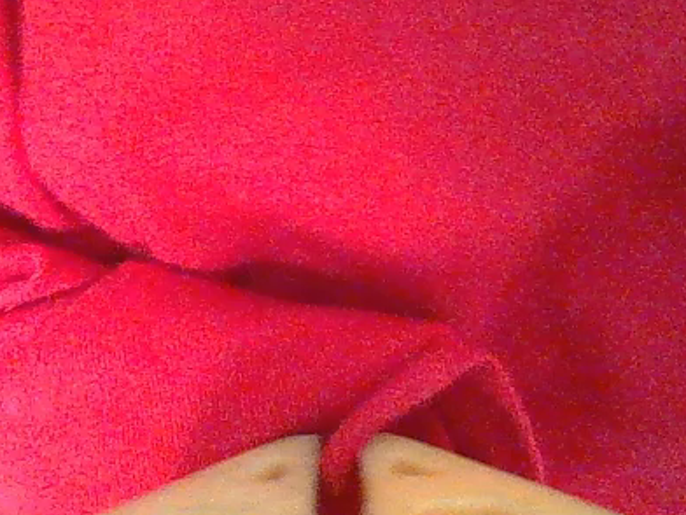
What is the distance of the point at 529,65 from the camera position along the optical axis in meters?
0.101

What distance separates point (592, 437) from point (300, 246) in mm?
58

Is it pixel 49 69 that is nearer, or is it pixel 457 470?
pixel 457 470

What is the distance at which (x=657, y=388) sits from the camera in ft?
0.368

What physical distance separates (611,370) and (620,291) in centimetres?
1.3

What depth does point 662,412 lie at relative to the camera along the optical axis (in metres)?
0.113

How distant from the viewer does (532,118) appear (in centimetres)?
10.3

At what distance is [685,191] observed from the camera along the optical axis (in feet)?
0.358

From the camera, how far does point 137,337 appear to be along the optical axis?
102 mm

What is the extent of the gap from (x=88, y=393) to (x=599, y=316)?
0.080 m

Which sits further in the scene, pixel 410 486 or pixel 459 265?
pixel 459 265

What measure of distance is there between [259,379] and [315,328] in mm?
11

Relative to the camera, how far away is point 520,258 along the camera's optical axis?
0.108 metres

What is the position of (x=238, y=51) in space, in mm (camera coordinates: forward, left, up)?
(100, 16, 31)

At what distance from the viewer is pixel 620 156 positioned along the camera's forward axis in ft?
0.346

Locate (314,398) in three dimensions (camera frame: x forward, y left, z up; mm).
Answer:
(97, 4, -19)
